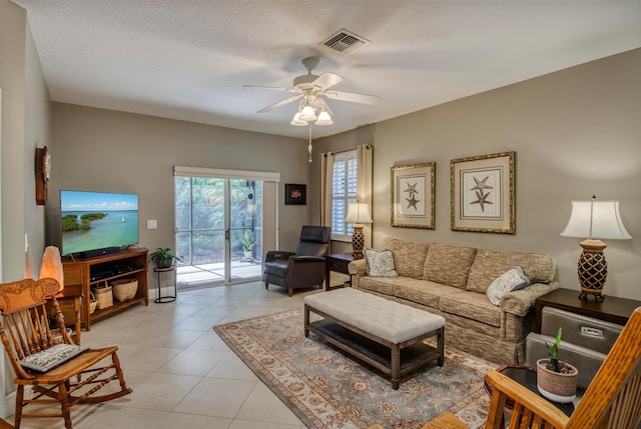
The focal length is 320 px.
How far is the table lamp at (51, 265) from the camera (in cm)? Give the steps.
Opposite edges: (58, 248), (58, 291)
Real span ~ 36.3 cm
Span in pixels = 291 - 248 = 43 px
Distance = focal length * real span / span in pixels = 320 * 36.3 / 43 = 270.1 cm
